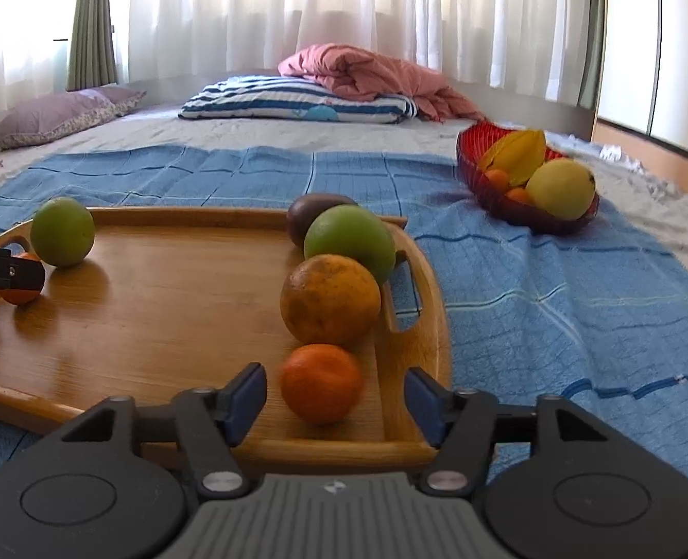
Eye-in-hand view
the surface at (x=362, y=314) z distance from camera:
20 cm.
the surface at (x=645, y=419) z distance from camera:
17 cm.
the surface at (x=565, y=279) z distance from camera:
30 cm.
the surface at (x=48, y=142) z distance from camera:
92 cm.
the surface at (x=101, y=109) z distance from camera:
117 cm.
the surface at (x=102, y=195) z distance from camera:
40 cm.
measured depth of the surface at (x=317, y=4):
131 cm.
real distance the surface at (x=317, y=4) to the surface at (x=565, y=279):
156 cm.
